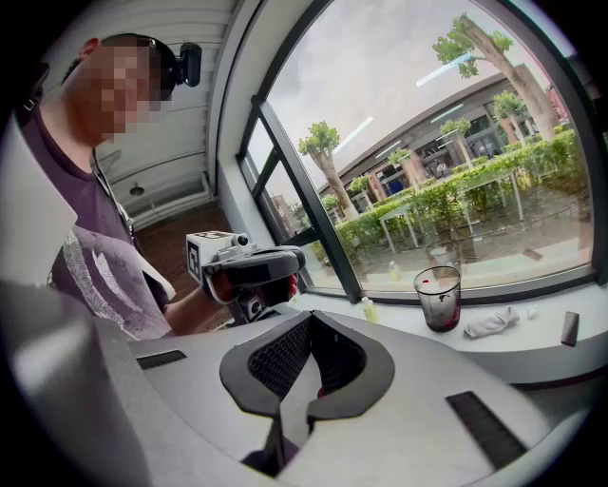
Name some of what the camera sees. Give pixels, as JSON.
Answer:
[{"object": "bin", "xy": [438, 297]}, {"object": "cloth", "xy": [490, 323]}]

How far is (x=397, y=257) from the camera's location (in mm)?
851

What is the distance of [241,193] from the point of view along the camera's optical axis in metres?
1.607

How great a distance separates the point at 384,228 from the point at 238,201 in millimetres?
1550

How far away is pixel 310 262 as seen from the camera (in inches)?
58.04

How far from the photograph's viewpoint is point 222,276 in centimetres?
16.7

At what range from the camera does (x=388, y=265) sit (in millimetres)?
915

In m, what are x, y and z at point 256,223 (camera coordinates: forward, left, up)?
(1.613, 0.599, 0.224)

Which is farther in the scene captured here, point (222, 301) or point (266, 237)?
point (266, 237)

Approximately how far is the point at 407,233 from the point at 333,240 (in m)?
0.483

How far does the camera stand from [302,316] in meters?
0.095

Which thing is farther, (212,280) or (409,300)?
(409,300)

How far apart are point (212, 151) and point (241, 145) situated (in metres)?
0.385

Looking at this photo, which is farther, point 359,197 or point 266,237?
point 266,237

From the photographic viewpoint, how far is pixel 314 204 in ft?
3.242

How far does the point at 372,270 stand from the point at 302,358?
105.3cm

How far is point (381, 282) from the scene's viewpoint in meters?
0.996

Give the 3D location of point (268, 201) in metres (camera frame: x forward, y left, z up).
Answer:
(1.478, 0.428, 0.441)
